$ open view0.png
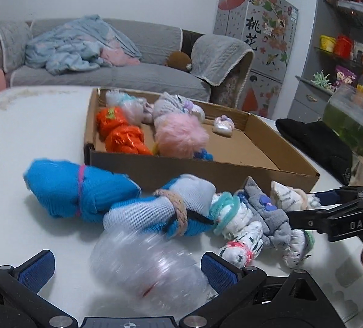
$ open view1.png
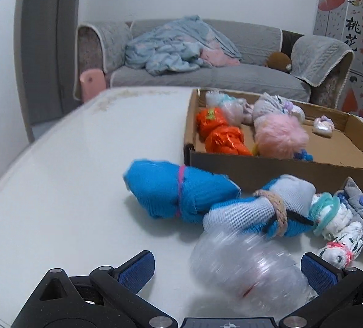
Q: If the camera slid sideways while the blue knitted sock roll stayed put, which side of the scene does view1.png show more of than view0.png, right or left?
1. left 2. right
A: 1
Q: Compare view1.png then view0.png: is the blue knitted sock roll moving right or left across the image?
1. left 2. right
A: 1
